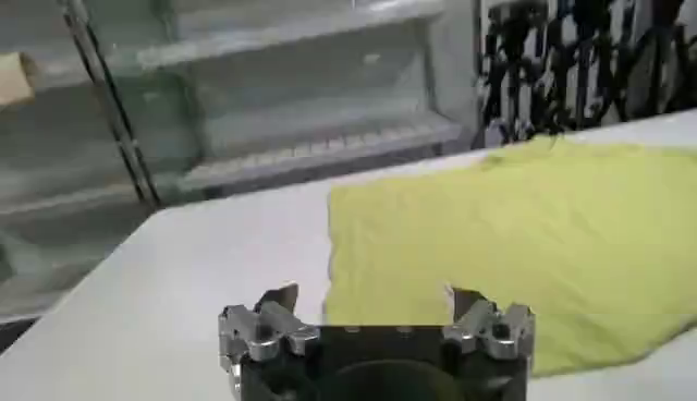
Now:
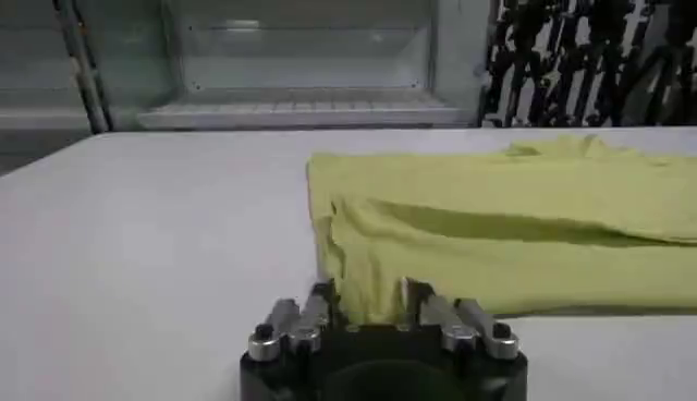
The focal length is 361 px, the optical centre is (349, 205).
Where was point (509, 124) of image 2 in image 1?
[512, 128]
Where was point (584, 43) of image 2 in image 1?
[572, 39]
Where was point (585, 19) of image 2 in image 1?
[568, 17]
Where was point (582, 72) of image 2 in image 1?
[575, 67]
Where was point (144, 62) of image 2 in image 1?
[173, 133]
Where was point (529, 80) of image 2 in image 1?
[525, 84]
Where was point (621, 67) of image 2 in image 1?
[615, 52]
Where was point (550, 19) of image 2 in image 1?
[534, 26]
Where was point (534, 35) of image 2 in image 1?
[521, 42]
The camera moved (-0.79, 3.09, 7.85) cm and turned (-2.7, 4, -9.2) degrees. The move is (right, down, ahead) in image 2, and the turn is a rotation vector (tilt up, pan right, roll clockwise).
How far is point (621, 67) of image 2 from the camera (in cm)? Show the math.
Same point in image 1: (615, 52)
Lens distortion: small
With the camera's turn undone = (615, 52) rotated by (2.7, -4, 9.2) degrees = (604, 81)
Disparity in x = 604 - 621 = -17 px
Pixels from centre = 604 - 349 = 255 px
Depth = (focal length * move right - pixels from centre * move ahead) / disparity = (361 * (-0.79) - 255 * 7.85) / (-17) = (-285.19 - 2001.75) / (-17) = -2286.94 / (-17) = 134.5 cm
